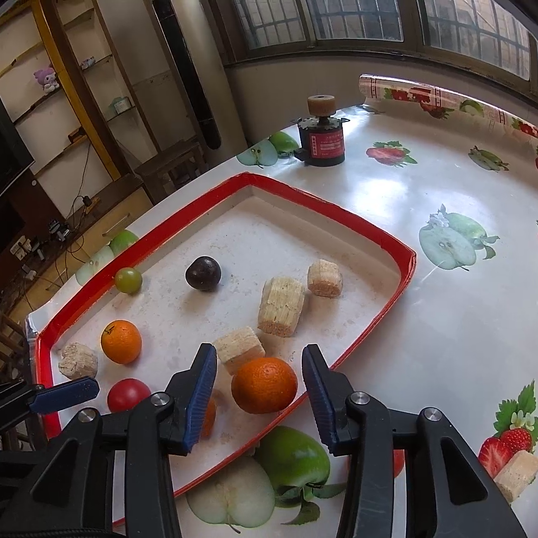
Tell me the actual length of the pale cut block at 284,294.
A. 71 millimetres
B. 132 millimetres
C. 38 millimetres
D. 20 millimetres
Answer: C.
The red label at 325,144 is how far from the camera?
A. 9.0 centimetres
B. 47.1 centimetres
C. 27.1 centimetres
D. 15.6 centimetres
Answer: C.
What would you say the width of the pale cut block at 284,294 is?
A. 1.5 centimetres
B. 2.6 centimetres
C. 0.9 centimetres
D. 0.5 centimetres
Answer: B.
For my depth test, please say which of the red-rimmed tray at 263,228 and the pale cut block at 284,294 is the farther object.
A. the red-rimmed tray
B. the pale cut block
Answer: A.
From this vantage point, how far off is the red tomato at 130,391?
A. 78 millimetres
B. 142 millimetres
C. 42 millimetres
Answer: B.
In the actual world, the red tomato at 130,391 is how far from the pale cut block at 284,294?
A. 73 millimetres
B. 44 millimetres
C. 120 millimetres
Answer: C.
